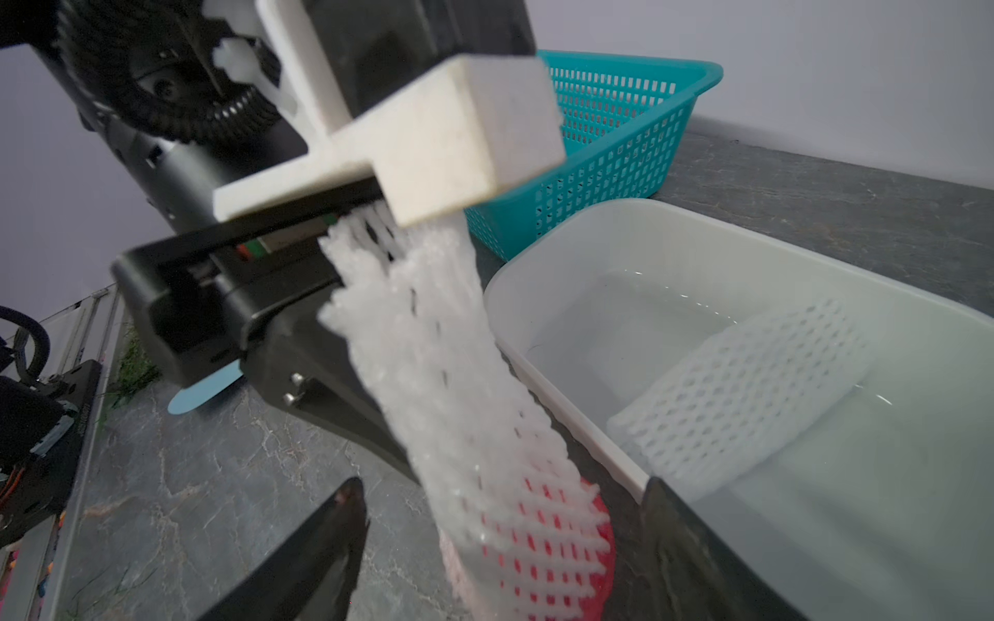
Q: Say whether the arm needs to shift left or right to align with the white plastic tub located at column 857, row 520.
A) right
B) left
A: A
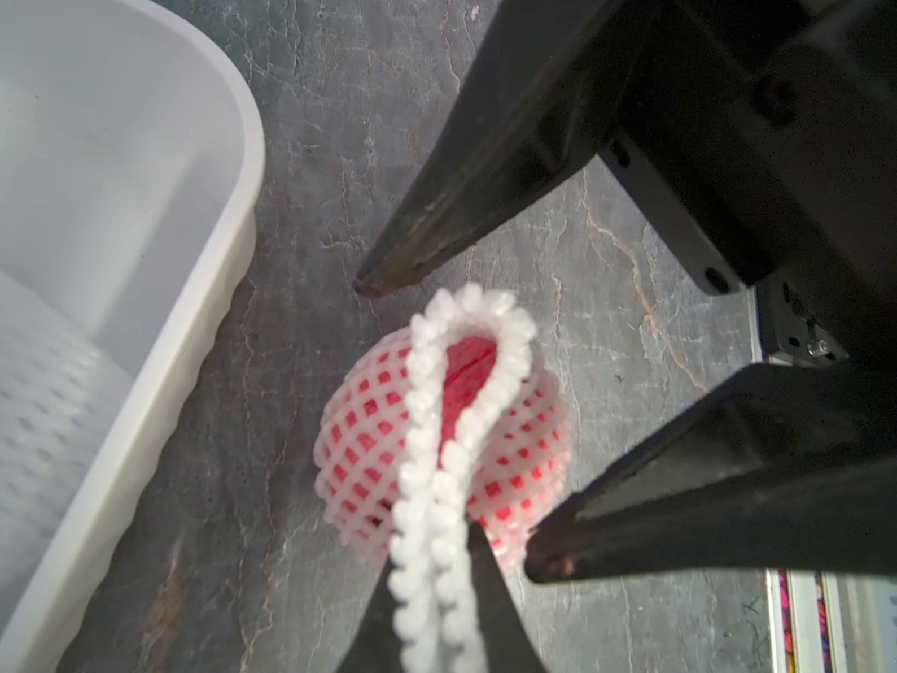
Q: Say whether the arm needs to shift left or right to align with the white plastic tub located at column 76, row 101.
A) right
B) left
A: B
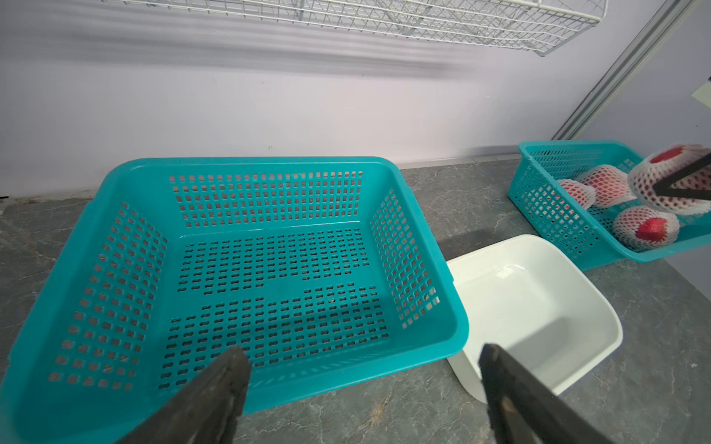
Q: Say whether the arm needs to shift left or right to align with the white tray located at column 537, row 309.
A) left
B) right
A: B
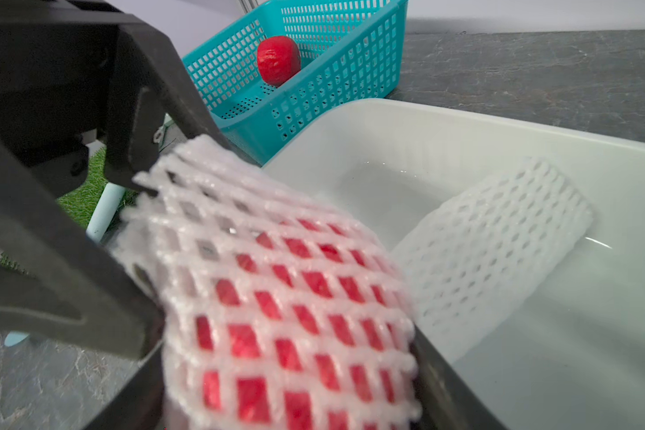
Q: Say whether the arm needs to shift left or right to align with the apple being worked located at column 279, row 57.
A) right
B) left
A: B
